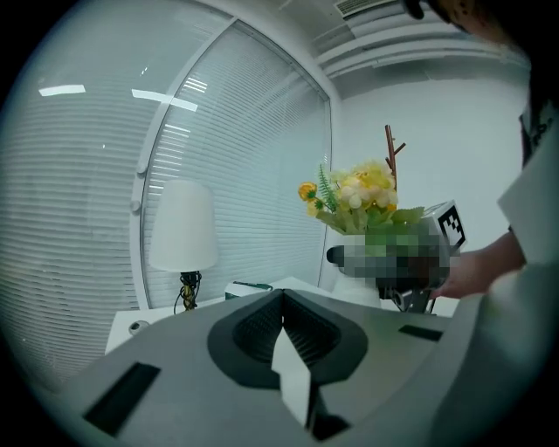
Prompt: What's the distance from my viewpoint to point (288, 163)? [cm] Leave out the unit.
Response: 65.3

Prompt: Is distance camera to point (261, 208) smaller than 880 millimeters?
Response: Yes.

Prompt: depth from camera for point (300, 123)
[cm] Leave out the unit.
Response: 70.1

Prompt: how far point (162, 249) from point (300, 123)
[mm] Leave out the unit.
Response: 903

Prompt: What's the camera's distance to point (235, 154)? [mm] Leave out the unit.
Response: 462

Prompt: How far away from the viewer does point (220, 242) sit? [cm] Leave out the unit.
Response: 45.0

